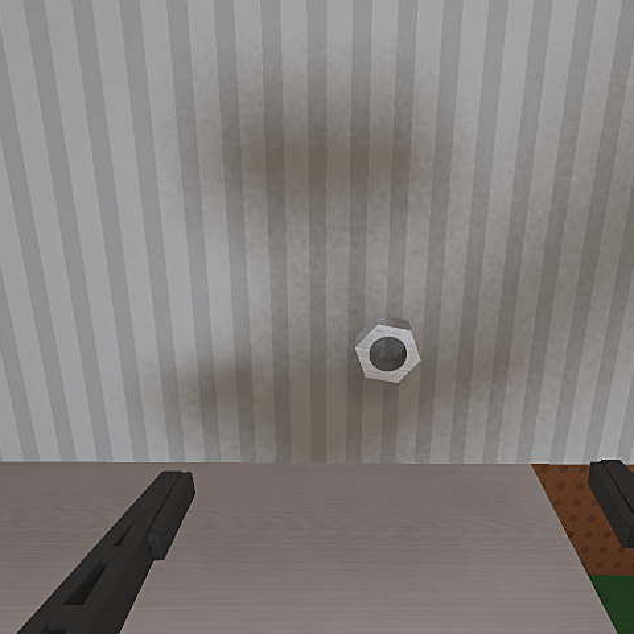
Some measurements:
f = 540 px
For the jaws to point directly at pixel (91, 103), the camera frame direction is up.
Aligning the claw with pixel (7, 139) in the end effector's frame takes 11 cm to the left and 6 cm up.
Depth-wise, along the approach, the nut at (395, 363) lies in front of the fingers by 8 cm.
Taken left-right from the claw, pixel (91, 103) is located 9 cm to the left.
